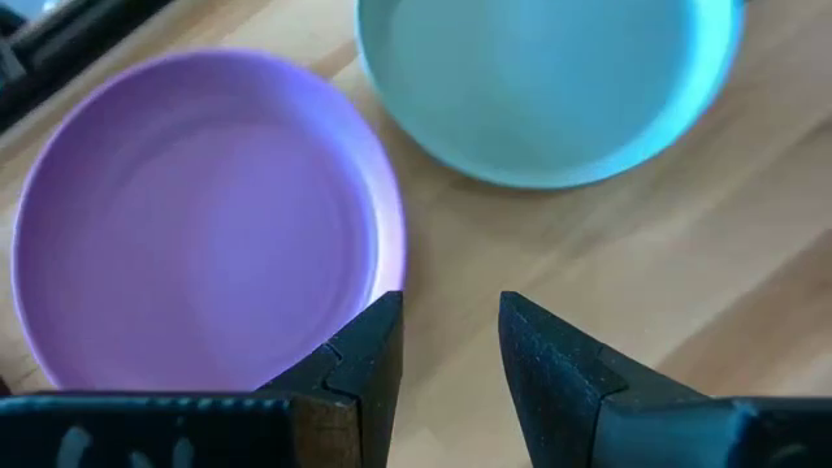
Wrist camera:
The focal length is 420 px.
How far is the purple plate at (209,234) from the end of the gripper fingers, in m? Round it.

0.17

